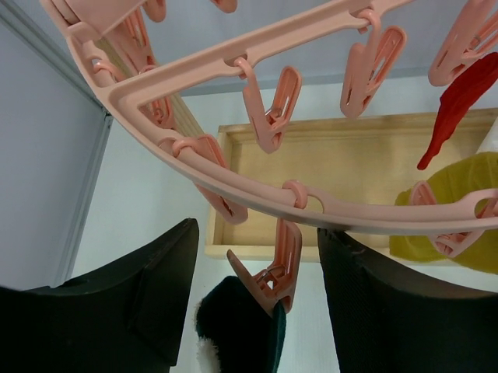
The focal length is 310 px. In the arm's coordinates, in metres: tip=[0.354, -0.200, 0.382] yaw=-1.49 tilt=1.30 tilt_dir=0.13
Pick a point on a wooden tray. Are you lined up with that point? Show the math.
Wooden tray: pixel (342, 172)
Spot straight below the gripper: (254, 225)
Error right in the image ≈ 0.087 m
Error up in the image ≈ 0.200 m
Image right, in the arm's axes = (cos(yaw), sin(yaw)) = (cos(-1.49), sin(-1.49)) = (0.081, -0.997)
Image up, in the arm's axes = (-sin(yaw), cos(yaw)) = (0.997, 0.081)
Move = error right · image right + error up · image up = 0.087 · (0.081, -0.997) + 0.200 · (0.997, 0.081) = (0.206, -0.071) m
Target = tip + move = (0.354, -0.200) + (0.206, -0.071) = (0.560, -0.271) m
Length of the move = √(0.206² + (-0.071)²) = 0.218 m
Lined up (within 0.02 m)? 0.218 ≥ 0.02, so no
